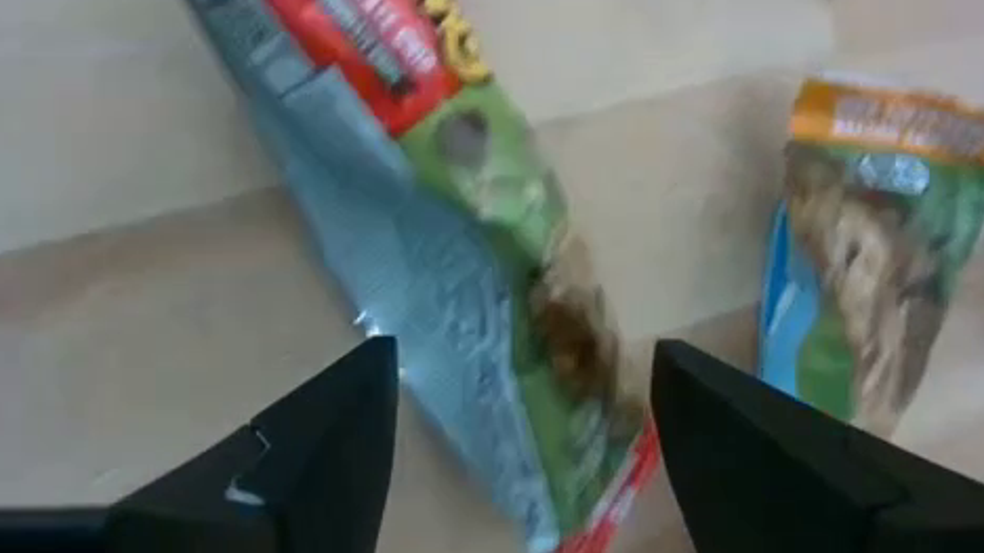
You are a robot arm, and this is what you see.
- Needed: the hand-frame displacement taking the fingertips to the red label. [mm] Answer in a sentence.
- That's 24 mm to the left, 54 mm up and 8 mm back.
